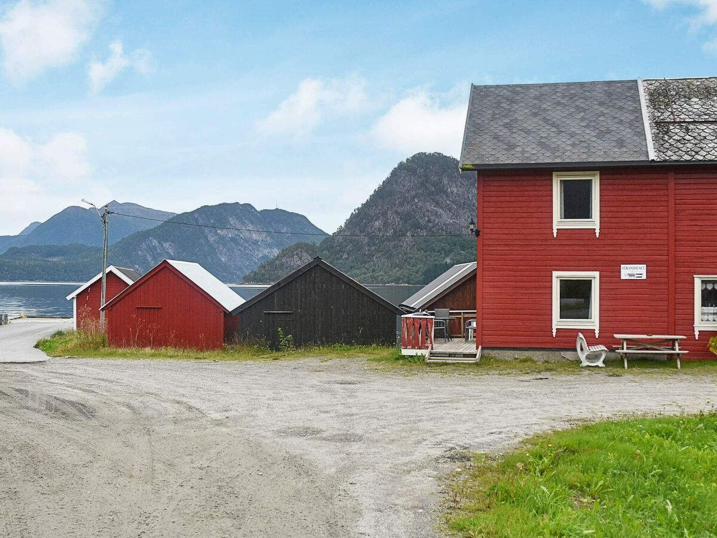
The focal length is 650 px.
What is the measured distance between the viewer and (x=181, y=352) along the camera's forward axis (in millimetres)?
24250

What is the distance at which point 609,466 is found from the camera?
23.2 ft

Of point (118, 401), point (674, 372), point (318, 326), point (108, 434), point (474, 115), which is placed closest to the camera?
point (108, 434)

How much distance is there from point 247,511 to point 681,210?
1651 centimetres

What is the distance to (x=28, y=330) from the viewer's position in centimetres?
4581

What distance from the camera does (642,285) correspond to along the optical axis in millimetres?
18438

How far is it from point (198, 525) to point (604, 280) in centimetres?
1544

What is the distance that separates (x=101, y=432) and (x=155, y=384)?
210 inches

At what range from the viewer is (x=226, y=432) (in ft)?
31.1

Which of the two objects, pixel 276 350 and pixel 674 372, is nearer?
pixel 674 372

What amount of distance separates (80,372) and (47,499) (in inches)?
455

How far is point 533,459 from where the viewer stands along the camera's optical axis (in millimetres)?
7434

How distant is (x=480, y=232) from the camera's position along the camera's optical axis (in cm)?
1925

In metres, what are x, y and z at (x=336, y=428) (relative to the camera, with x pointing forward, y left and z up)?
(9.82, 0.34, -2.40)

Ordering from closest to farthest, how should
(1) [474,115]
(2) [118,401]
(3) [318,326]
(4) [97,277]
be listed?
1. (2) [118,401]
2. (1) [474,115]
3. (3) [318,326]
4. (4) [97,277]

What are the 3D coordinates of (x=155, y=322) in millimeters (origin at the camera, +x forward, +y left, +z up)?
(29016, 9054, -2380)

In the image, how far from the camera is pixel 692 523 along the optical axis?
18.8 ft

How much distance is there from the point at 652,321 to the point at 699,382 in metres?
3.72

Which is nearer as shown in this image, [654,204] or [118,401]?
[118,401]

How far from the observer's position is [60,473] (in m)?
7.33

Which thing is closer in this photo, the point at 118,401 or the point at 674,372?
the point at 118,401

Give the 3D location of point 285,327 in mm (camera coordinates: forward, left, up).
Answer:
(26516, 2952, -2369)

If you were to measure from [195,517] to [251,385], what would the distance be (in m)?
8.74
